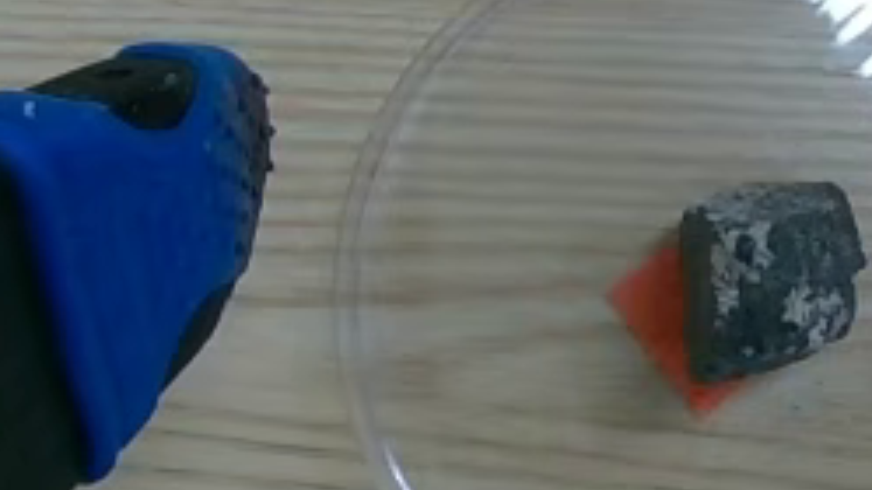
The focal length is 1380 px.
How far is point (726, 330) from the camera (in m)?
0.157
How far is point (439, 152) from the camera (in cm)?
17.9
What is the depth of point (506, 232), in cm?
17.7
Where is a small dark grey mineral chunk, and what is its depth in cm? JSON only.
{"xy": [772, 250], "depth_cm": 15.7}
